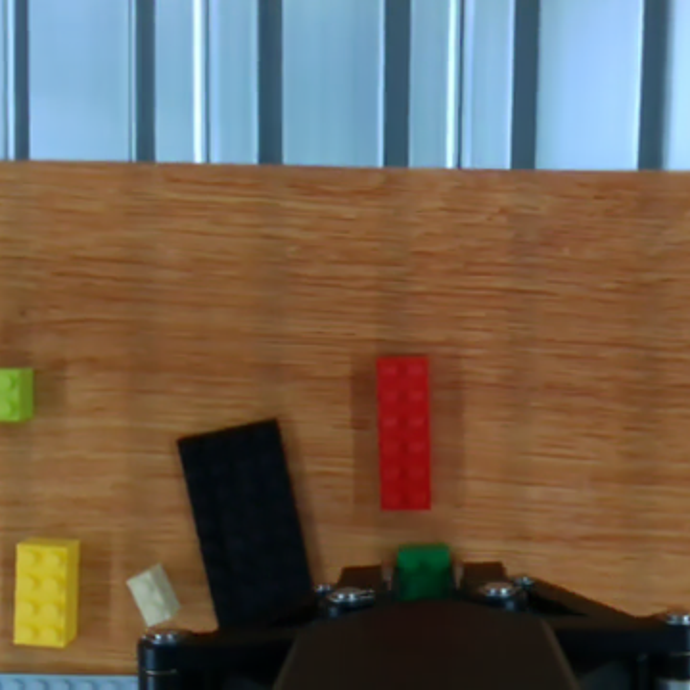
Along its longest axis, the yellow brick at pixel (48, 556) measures 3.3 centimetres.
